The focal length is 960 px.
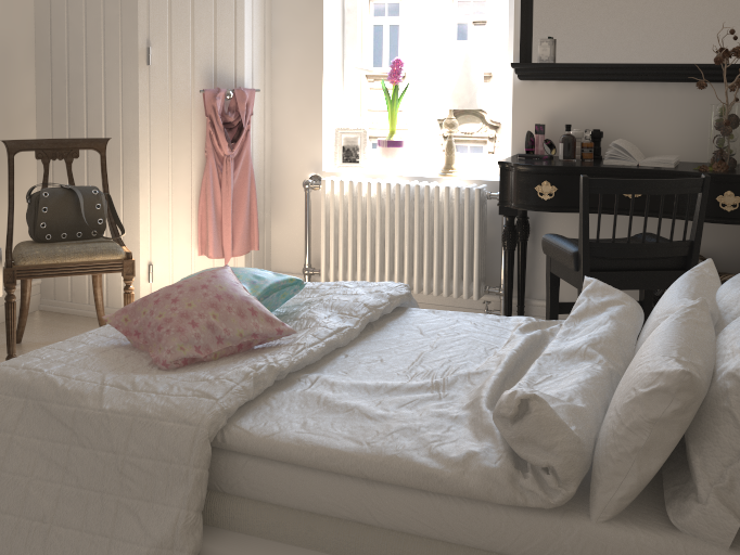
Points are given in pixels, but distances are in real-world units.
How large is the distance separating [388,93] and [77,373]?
2732 mm

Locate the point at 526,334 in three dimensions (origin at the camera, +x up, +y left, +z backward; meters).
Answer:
(-0.15, -0.42, -2.65)

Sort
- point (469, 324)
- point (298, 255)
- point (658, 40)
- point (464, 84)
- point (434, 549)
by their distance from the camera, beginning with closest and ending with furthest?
point (434, 549) → point (469, 324) → point (658, 40) → point (464, 84) → point (298, 255)

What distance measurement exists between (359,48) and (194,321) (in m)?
2.82

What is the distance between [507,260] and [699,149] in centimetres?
94

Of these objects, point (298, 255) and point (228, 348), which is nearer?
point (228, 348)

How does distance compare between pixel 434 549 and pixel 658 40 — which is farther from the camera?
pixel 658 40

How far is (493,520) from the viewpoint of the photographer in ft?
6.06

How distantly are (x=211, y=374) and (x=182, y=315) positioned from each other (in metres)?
0.23

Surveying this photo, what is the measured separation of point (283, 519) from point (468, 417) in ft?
1.42

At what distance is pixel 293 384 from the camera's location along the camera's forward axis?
228 centimetres

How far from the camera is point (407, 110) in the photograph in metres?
4.82

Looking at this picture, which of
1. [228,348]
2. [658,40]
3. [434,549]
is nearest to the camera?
[434,549]

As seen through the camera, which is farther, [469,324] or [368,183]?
[368,183]

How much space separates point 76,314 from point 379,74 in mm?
1929

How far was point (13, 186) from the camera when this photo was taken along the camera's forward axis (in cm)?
408

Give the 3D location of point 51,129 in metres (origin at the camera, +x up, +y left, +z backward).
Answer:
(0.71, 1.56, -4.56)

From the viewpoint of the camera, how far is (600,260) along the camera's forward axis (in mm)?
3430

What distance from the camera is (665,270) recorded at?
3.47 m

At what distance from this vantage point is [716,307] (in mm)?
2384

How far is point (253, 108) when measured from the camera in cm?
463

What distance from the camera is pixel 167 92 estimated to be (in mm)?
4383

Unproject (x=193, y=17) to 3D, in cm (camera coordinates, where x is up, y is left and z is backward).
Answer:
(122, 83, -436)
